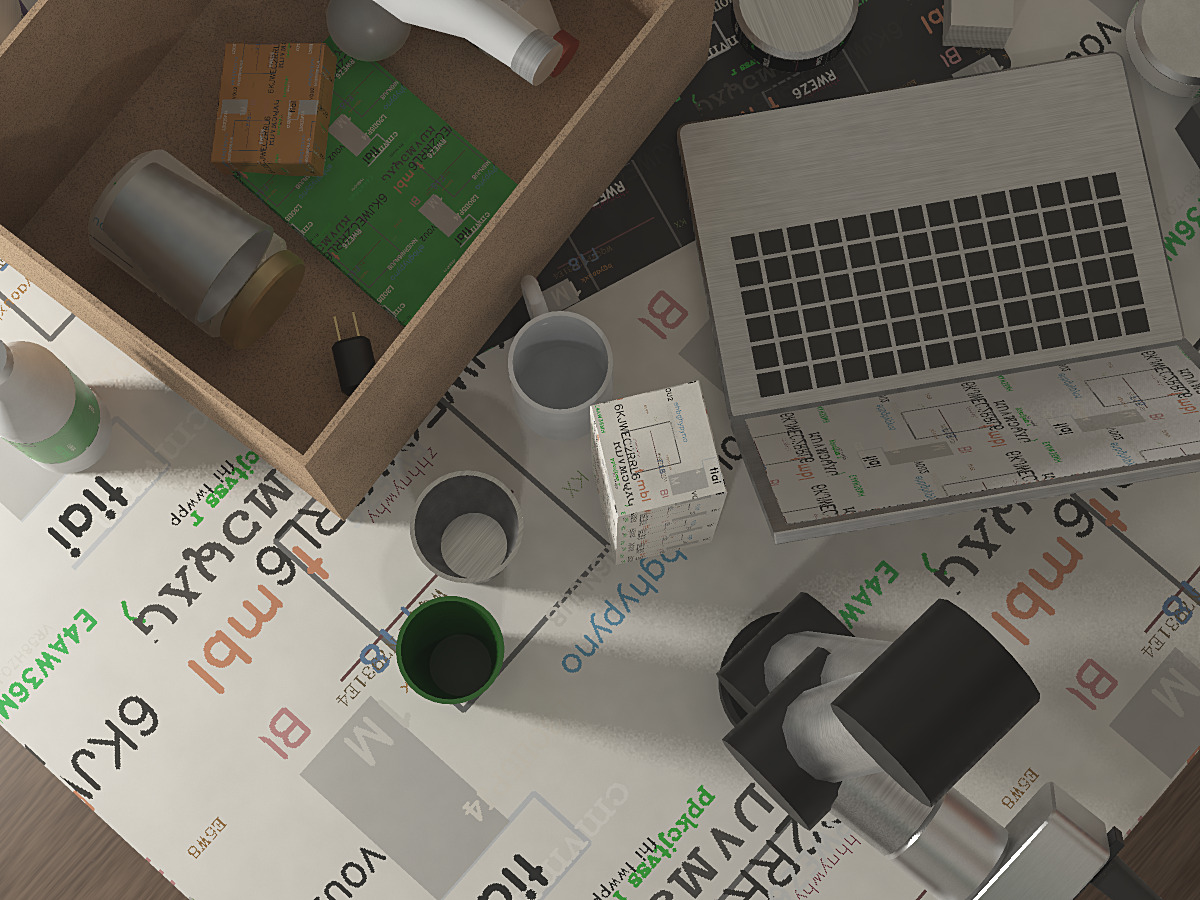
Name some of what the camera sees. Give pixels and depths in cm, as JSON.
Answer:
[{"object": "book", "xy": [388, 190], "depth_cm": 164.5}, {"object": "cup", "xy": [186, 240], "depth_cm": 149.7}]

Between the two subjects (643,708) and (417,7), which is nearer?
(417,7)

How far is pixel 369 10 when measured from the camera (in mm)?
1613

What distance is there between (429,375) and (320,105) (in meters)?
0.21

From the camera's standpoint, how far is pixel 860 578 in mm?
1620

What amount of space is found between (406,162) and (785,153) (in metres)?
0.26

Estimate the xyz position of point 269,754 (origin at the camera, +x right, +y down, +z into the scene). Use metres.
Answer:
(-0.215, 0.198, 1.600)

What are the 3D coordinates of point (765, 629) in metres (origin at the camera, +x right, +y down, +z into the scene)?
(0.102, 0.111, 1.514)

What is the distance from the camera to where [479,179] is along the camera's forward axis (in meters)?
1.65

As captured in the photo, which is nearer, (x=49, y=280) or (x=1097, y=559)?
(x=49, y=280)

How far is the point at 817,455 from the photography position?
5.062ft

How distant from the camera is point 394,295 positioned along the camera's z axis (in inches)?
64.27

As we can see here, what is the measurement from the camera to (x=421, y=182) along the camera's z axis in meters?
1.65

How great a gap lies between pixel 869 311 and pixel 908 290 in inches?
1.19

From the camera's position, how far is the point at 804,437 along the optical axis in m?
1.57

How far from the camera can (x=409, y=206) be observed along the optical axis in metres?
1.64

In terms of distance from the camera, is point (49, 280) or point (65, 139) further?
point (65, 139)

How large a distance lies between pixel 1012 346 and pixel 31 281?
25.85 inches
